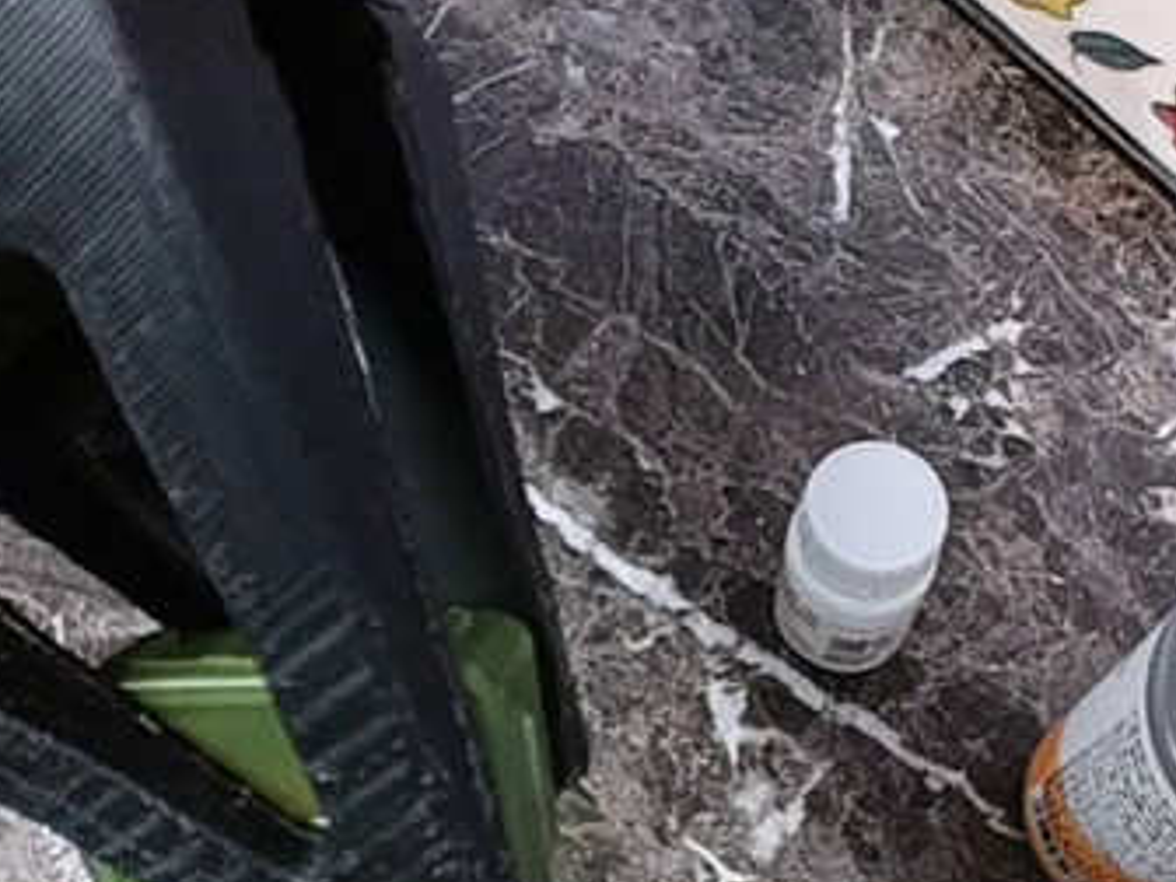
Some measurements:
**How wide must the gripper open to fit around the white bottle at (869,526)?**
3.2cm.

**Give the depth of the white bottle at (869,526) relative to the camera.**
22.9cm.

